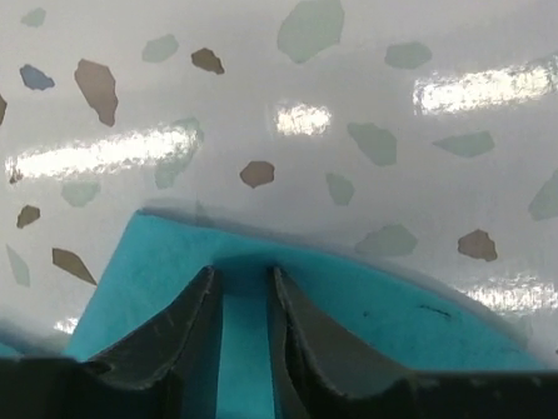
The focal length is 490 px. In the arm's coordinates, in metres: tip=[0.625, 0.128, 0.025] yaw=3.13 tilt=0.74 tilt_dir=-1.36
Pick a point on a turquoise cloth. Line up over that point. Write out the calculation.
Turquoise cloth: pixel (426, 328)
Spot straight below the gripper: (243, 276)
Gap right in the image: about 0.054 m
Gap up in the image: about -0.013 m
Image right, in the arm's axes = (cos(yaw), sin(yaw)) = (cos(3.13), sin(3.13)) = (-1.000, 0.012)
Image up, in the arm's axes = (-sin(yaw), cos(yaw)) = (-0.012, -1.000)
Move = gap right * image right + gap up * image up = 0.054 * (-1.000, 0.012) + (-0.013) * (-0.012, -1.000) = (-0.054, 0.014) m
Goal = tip + move = (0.625, 0.128) + (-0.054, 0.014) = (0.571, 0.142) m
Length of the move = sqrt((-0.054)^2 + 0.014^2) = 0.056 m
Lined up to begin with (within 0.02 m)? 0.056 >= 0.02, so no
